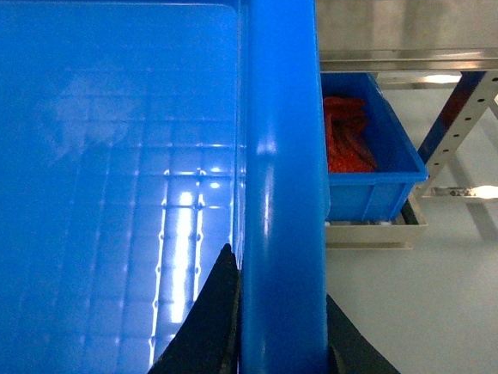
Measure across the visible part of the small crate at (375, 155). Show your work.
Actual size ≈ 39.5 cm
Edges: (371, 77), (379, 220)
Apparent size = sqrt((379 - 371)^2 + (220 - 77)^2) = 143 px
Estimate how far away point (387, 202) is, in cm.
85.2
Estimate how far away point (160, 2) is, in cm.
28.2
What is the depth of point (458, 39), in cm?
44.5
